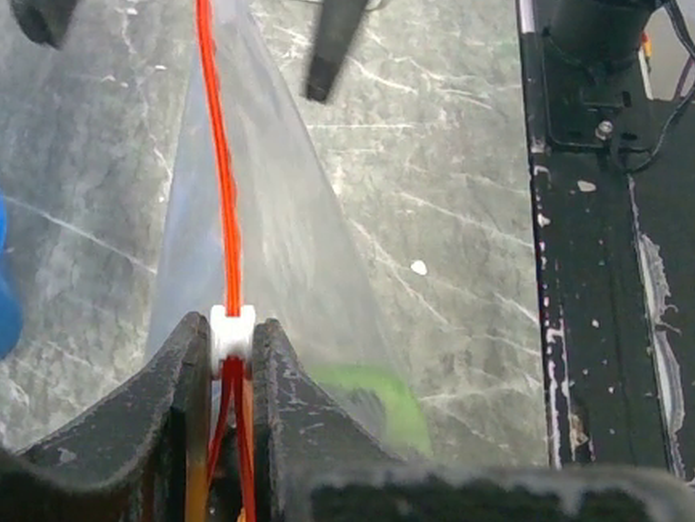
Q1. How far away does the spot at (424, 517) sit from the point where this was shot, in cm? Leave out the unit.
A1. 3.3

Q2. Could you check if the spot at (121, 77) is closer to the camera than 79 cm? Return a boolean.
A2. True

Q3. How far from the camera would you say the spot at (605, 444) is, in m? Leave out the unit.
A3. 0.398

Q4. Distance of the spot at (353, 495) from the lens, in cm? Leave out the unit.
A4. 3.3

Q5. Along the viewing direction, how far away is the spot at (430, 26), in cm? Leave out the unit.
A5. 56.2

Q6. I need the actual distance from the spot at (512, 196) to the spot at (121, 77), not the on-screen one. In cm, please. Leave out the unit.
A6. 31.0

